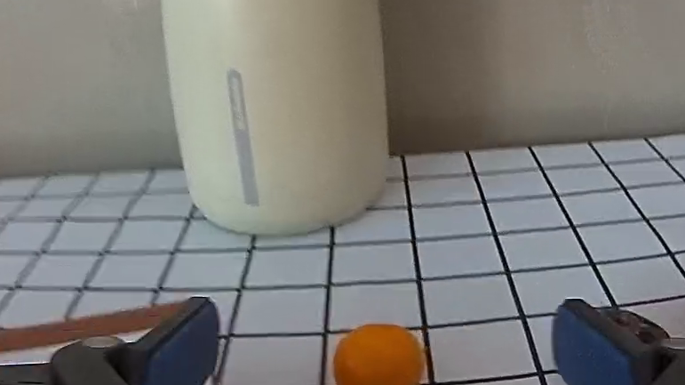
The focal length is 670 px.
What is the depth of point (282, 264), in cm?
36.6
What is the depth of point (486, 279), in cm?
34.3
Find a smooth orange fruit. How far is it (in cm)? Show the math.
Location: (379, 364)
Edge pixels: (333, 365), (424, 365)
Apparent size = 424 - 333 = 91 px
Actual size ≈ 3.6 cm
Depth = focal length · actual size / apparent size = 670 · 3.6 / 91 = 26.5 cm
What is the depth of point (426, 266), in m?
0.358
